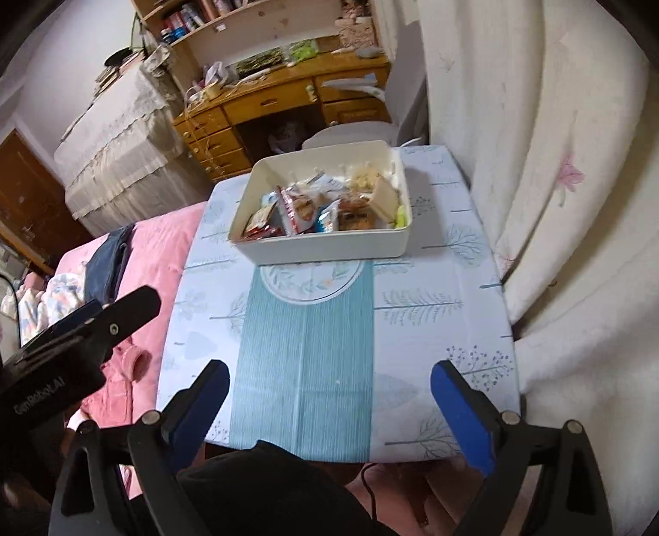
Question: Depth reading at pixel <238, 114>? No need to be exact. Tell me briefly.
Answer: In camera coordinates, pixel <238, 114> has a depth of 112 centimeters.

Question: Compute the depth of pixel <272, 340> in camera coordinates. No need to be exact. Tell me briefly.
Answer: The camera is separated from pixel <272, 340> by 41 centimeters.

Question: Camera-to-pixel <457, 287> range? No need to be exact. Tell me briefly.
Answer: The distance from the camera to pixel <457, 287> is 39 centimeters.

Question: Any idea how far pixel <214, 386> is from pixel <272, 340>? No need to be exact. Tell me briefly.
Answer: Measured point to point, pixel <214, 386> and pixel <272, 340> are 33 centimeters apart.

Question: Distance of pixel <411, 175> relative to pixel <323, 77>? No need to be exact. Tell me briefly.
Answer: The distance from pixel <323, 77> to pixel <411, 175> is 80 centimeters.

